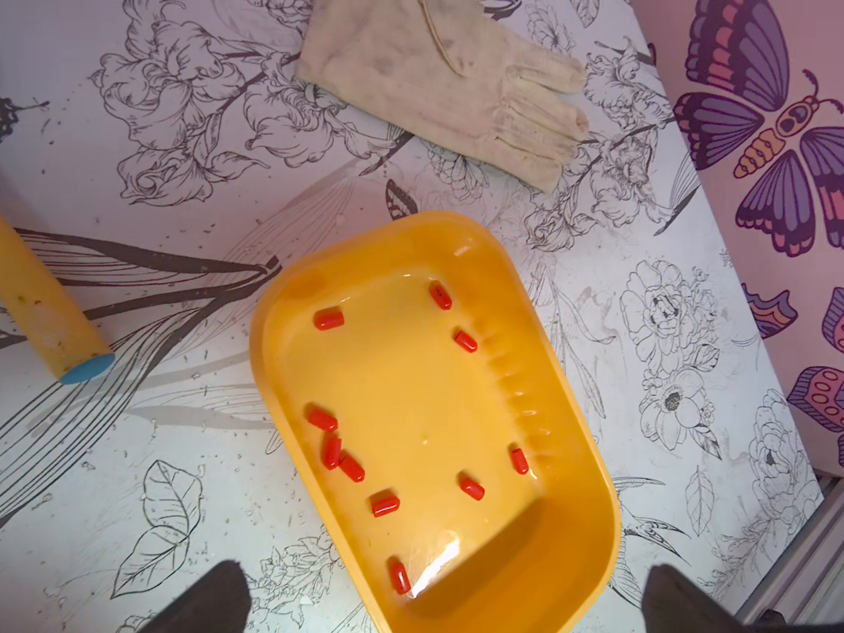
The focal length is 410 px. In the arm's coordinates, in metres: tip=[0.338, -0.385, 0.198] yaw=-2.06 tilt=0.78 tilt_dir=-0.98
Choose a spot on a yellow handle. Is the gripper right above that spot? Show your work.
Yellow handle: pixel (10, 278)
Going straight down, the gripper lands at: (328, 499)
Gap right in the picture: about -0.156 m
Gap up in the picture: about 0.105 m
Picture right, in the arm's axes = (cos(yaw), sin(yaw)) = (cos(-2.06), sin(-2.06)) = (-0.470, -0.883)
Picture up, in the arm's axes = (-sin(yaw), cos(yaw)) = (0.883, -0.470)
Move = gap right * picture right + gap up * picture up = -0.156 * (-0.470, -0.883) + 0.105 * (0.883, -0.470) = (0.166, 0.088) m
New position = tip + move = (0.338, -0.385) + (0.166, 0.088) = (0.504, -0.297) m
Length of the move = sqrt(0.166^2 + 0.088^2) = 0.188 m
Lined up (within 0.02 m)? 0.188 >= 0.02, so no
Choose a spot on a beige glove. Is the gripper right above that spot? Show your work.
Beige glove: pixel (451, 87)
Going straight down, the gripper lands at: (328, 499)
Gap right in the picture: about 0.083 m
Gap up in the picture: about 0.301 m
Picture right, in the arm's axes = (cos(yaw), sin(yaw)) = (cos(-2.06), sin(-2.06)) = (-0.470, -0.883)
Picture up, in the arm's axes = (-sin(yaw), cos(yaw)) = (0.883, -0.470)
Move = gap right * picture right + gap up * picture up = 0.083 * (-0.470, -0.883) + 0.301 * (0.883, -0.470) = (0.227, -0.215) m
New position = tip + move = (0.338, -0.385) + (0.227, -0.215) = (0.565, -0.600) m
Length of the move = sqrt(0.227^2 + (-0.215)^2) = 0.313 m
Lined up (within 0.02 m)? 0.313 >= 0.02, so no
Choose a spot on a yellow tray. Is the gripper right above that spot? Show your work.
Yellow tray: pixel (427, 391)
Going straight down, the gripper lands at: (328, 499)
Gap right in the picture: about 0.067 m
Gap up in the picture: about 0.066 m
Picture right, in the arm's axes = (cos(yaw), sin(yaw)) = (cos(-2.06), sin(-2.06)) = (-0.470, -0.883)
Picture up, in the arm's axes = (-sin(yaw), cos(yaw)) = (0.883, -0.470)
Move = gap right * picture right + gap up * picture up = 0.067 * (-0.470, -0.883) + 0.066 * (0.883, -0.470) = (0.027, -0.090) m
New position = tip + move = (0.338, -0.385) + (0.027, -0.090) = (0.365, -0.475) m
Length of the move = sqrt(0.027^2 + (-0.090)^2) = 0.094 m
Lined up (within 0.02 m)? 0.094 >= 0.02, so no
